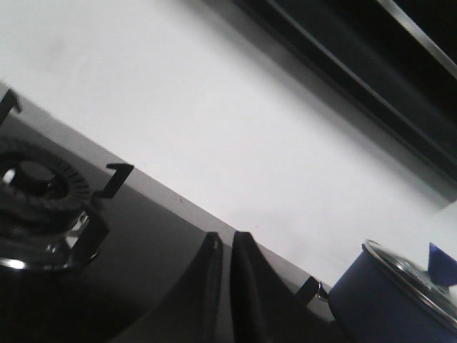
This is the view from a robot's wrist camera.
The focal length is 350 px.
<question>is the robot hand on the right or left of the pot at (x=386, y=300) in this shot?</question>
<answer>left</answer>
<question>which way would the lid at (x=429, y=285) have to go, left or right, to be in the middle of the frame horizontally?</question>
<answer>left</answer>
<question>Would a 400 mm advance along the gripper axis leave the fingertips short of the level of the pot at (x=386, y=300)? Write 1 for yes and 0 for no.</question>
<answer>0</answer>
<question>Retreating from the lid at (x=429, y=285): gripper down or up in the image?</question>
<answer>up</answer>
